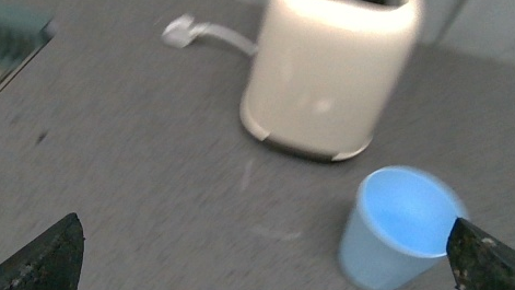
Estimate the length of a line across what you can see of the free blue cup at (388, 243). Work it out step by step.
Actual size ≈ 10.5 cm
Edges: (364, 289), (427, 174)
Size in the image = √((427 - 364)² + (289 - 174)²) = 131 px
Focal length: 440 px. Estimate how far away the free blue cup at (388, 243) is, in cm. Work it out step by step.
Distance = focal length · actual size / size in the image = 440 · 10.5 / 131 = 35.3 cm
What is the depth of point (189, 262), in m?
0.36
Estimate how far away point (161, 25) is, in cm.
59.1
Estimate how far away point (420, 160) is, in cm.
46.6
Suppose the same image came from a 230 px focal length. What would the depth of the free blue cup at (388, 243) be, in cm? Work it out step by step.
Distance = focal length · actual size / size in the image = 230 · 10.5 / 131 = 18.4 cm
